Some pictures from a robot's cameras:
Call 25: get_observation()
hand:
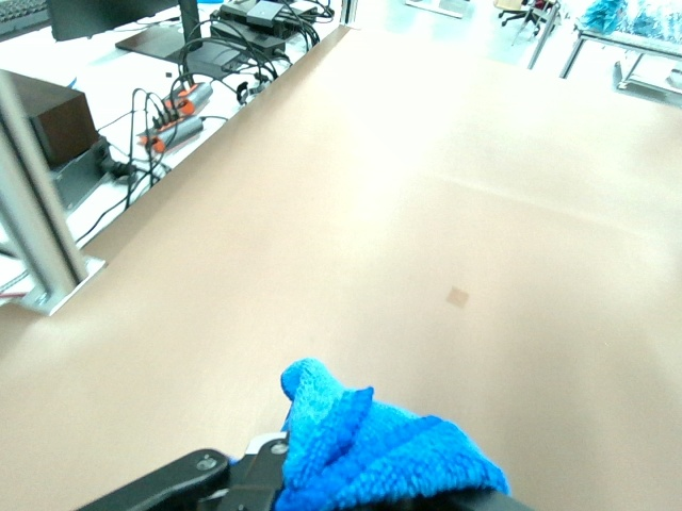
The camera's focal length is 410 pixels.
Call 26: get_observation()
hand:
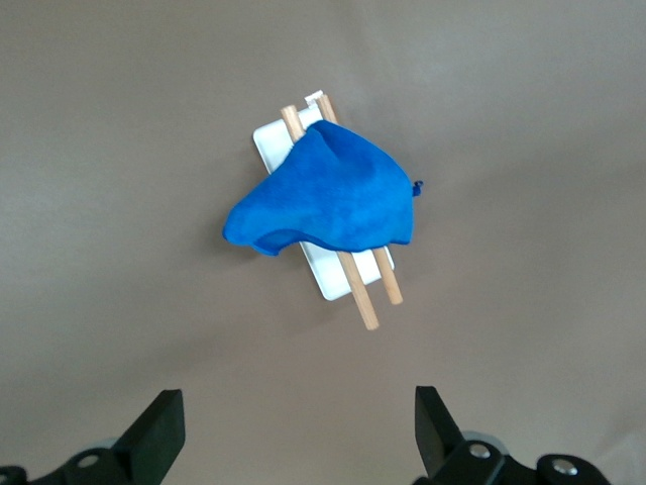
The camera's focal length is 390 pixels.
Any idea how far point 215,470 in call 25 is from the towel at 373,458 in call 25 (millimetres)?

42 mm

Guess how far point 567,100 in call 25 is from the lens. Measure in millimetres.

1177 mm

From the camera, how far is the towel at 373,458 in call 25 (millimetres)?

99 mm

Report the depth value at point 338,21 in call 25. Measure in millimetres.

1378 mm

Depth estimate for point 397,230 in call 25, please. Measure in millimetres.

623 mm

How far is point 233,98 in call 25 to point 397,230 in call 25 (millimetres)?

466 mm

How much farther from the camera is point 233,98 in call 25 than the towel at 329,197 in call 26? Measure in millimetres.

475 mm

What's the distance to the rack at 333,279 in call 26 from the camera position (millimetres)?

527 mm

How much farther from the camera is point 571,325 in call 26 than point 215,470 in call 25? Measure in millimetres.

512 mm

